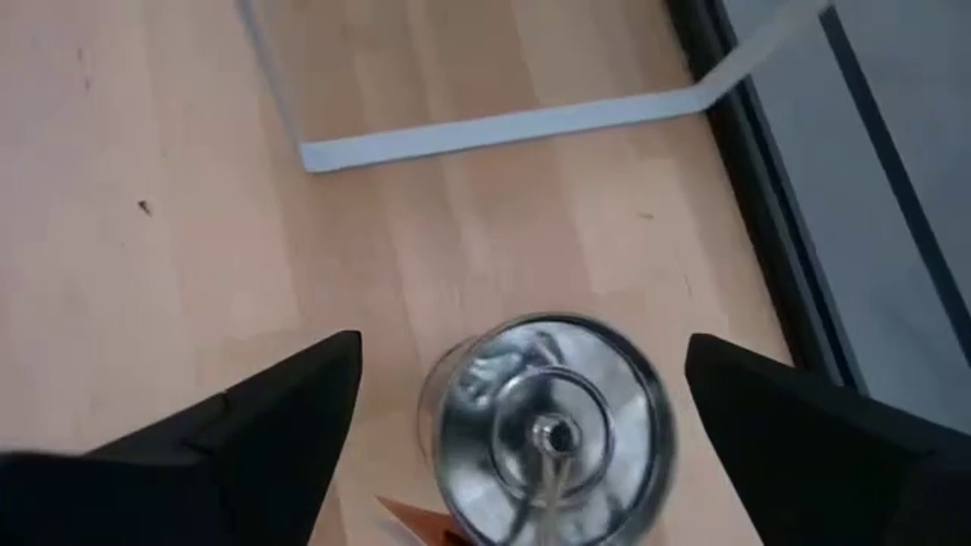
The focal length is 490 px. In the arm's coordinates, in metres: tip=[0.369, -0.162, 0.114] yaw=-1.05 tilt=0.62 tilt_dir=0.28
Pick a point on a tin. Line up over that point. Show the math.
Tin: pixel (549, 428)
Going straight down, the gripper lands at: (498, 364)
Offset right in the image ≈ 0.016 m
Offset up in the image ≈ -0.018 m
Image right, in the arm's axes = (cos(yaw), sin(yaw)) = (cos(-1.05), sin(-1.05)) = (0.498, -0.867)
Image up, in the arm's axes = (-sin(yaw), cos(yaw)) = (0.867, 0.498)
Move = offset right × image right + offset up × image up = 0.016 × (0.498, -0.867) + (-0.018) × (0.867, 0.498) = (-0.008, -0.023) m
Target = tip + move = (0.369, -0.162) + (-0.008, -0.023) = (0.361, -0.185) m
Distance to move = √((-0.008)² + (-0.023)²) = 0.024 m
Lined up already (within 0.02 m)? 0.024 ≥ 0.02, so no
